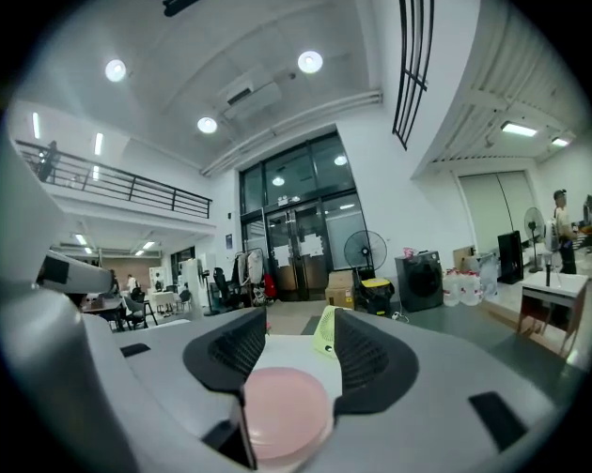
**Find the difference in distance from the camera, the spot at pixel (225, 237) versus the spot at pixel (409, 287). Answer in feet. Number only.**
10

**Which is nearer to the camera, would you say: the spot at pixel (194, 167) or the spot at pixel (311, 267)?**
spot at pixel (311, 267)

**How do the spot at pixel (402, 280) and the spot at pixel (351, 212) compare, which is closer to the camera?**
spot at pixel (402, 280)

